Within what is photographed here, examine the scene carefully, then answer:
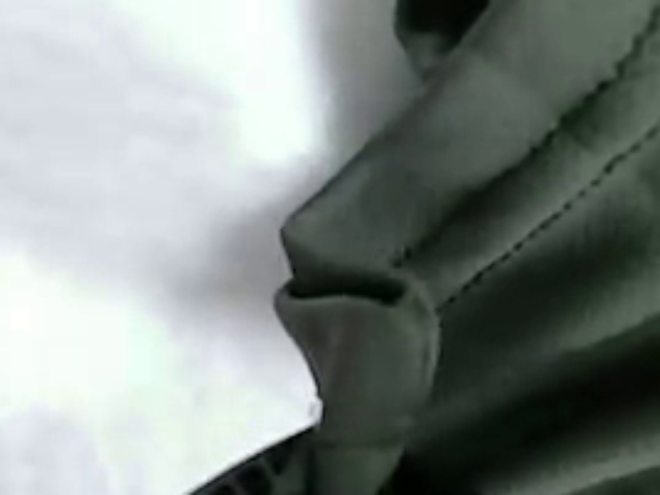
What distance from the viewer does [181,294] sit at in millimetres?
134

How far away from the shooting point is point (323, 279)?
0.121 m

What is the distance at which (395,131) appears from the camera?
4.56 inches

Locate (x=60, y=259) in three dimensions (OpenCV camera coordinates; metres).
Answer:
(-0.031, 0.001, 0.131)

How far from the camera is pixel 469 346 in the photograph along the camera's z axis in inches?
5.20

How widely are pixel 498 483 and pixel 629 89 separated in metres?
0.056

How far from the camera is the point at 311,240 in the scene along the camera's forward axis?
0.123 metres

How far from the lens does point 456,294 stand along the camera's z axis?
128mm

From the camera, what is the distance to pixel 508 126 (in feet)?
0.376

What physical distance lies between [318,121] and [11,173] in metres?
0.034

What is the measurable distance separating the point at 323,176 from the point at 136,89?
2.2 cm

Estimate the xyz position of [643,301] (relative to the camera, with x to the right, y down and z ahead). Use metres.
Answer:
(0.036, 0.006, 0.127)

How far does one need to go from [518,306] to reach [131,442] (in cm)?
5.5

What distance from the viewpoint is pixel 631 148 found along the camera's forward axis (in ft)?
0.384

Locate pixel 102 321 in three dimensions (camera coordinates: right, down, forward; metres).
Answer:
(-0.027, 0.009, 0.136)

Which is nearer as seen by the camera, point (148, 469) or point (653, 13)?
point (653, 13)

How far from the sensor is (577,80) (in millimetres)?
112

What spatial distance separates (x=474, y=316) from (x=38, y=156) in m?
0.052
